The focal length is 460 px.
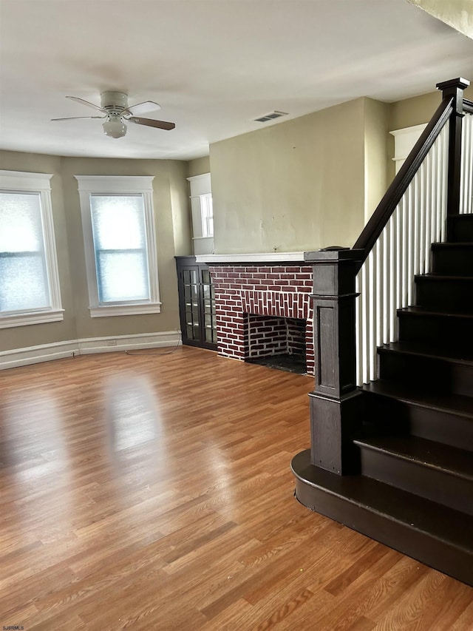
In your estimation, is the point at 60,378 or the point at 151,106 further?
the point at 60,378

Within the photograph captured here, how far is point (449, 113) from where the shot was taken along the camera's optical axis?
113 inches

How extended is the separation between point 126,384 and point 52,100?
270 cm

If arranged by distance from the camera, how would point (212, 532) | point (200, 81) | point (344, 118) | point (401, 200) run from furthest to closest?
1. point (344, 118)
2. point (200, 81)
3. point (401, 200)
4. point (212, 532)

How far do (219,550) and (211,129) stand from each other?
424 centimetres

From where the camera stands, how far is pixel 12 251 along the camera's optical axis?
567cm

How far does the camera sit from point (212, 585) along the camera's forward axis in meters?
1.83

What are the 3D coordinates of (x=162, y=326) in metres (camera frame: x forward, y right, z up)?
(6.64, -1.06, -0.16)

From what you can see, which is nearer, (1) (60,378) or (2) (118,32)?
(2) (118,32)

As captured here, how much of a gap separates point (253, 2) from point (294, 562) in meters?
2.79

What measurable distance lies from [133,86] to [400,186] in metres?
2.29

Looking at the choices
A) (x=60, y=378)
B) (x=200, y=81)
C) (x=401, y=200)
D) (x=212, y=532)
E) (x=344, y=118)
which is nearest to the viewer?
(x=212, y=532)

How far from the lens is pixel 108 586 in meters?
1.86

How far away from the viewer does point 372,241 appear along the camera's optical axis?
2.37 metres

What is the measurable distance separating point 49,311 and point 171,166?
2.59 metres

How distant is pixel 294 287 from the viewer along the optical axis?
479 cm

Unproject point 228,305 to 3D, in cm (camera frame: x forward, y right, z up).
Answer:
(566, -10, 12)

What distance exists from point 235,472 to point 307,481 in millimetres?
589

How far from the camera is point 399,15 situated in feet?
8.99

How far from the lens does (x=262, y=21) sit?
107 inches

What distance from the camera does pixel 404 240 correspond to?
8.78 feet

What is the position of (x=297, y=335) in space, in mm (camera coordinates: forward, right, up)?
(5672, 748, -245)

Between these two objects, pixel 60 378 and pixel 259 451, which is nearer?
pixel 259 451
